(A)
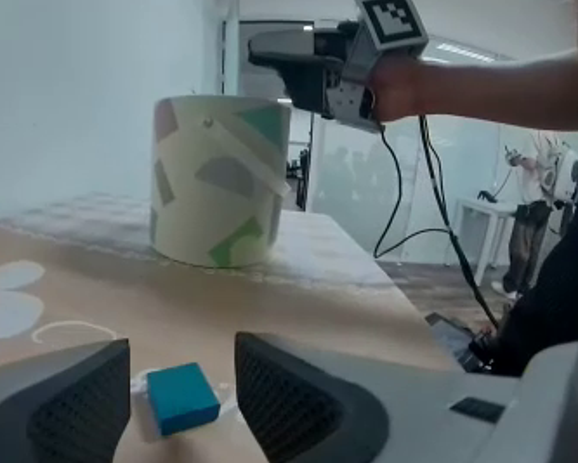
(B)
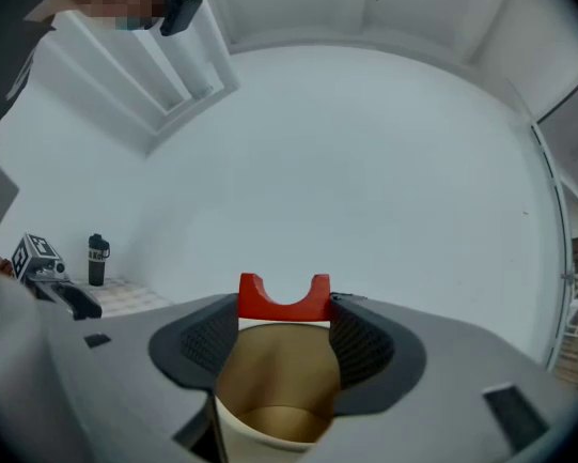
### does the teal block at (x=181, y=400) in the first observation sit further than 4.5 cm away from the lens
Yes

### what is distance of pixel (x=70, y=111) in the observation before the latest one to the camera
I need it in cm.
About 42.2 cm

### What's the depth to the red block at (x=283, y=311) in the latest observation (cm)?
About 10.7 cm

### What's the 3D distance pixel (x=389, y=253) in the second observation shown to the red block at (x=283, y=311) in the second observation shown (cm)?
About 54.1 cm

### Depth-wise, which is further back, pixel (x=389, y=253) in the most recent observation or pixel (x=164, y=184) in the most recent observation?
Pixel (x=164, y=184) in the most recent observation

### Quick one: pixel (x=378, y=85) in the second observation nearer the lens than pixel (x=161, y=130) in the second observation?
Yes

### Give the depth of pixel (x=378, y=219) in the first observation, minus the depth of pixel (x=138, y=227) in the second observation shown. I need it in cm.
250.3 cm

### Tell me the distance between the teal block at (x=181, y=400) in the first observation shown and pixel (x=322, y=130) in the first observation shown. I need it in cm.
About 284.9 cm

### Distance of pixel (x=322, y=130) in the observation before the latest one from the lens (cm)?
About 270.3 cm

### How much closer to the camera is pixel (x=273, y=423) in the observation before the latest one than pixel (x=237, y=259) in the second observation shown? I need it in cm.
46.9 cm

